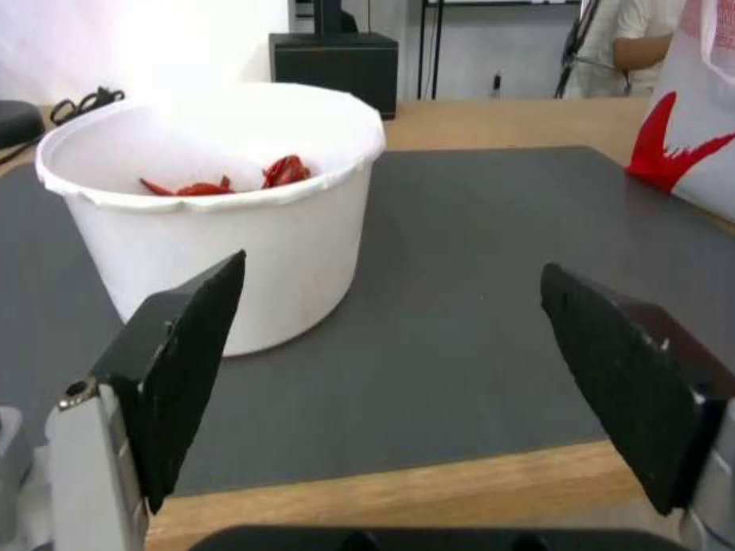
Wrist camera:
Can you estimate how far pixel (299, 198) is from pixel (734, 391) in mm? Answer in a sentence.
=> Measured in 3D, the distance from pixel (734, 391) to pixel (299, 198) is 190 millimetres.
Depth check: which is nearer the camera, pixel (299, 198) or pixel (717, 22)? Answer in a sentence.
=> The nearer to the camera, of pixel (299, 198) and pixel (717, 22), is pixel (299, 198).
Give me the range from the camera to pixel (420, 362). Answer in mm. Answer in a sentence.
=> The range from the camera to pixel (420, 362) is 257 millimetres.
